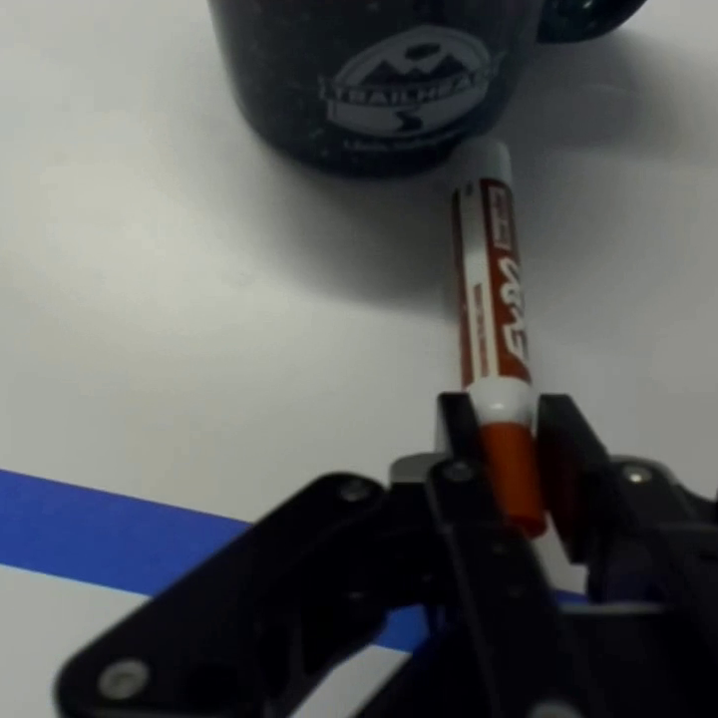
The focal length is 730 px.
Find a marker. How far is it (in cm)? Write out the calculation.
Pixel: (487, 257)
Edges: (460, 342), (524, 336)
Span in pixels = √((524 − 460)² + (342 − 336)²) = 64 px
Real span ≈ 1.6 cm
Distance from the camera = focal length × real span ÷ span in pixels = 730 × 1.6 ÷ 64 = 18.2 cm
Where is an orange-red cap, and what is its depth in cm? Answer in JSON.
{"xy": [509, 440], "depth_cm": 16.5}
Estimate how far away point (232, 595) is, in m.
0.096
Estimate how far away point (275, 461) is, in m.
0.202
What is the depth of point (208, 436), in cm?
20.3
